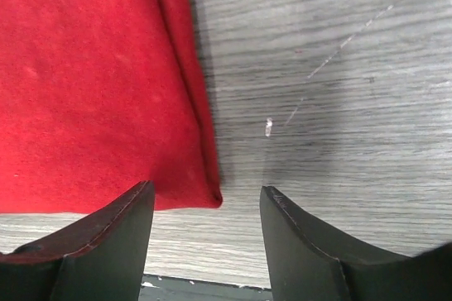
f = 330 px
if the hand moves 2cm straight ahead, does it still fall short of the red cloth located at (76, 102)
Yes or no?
yes
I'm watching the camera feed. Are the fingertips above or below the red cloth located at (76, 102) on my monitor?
below
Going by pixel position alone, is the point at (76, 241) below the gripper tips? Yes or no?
yes
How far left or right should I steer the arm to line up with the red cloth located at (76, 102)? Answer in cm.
6.3 left
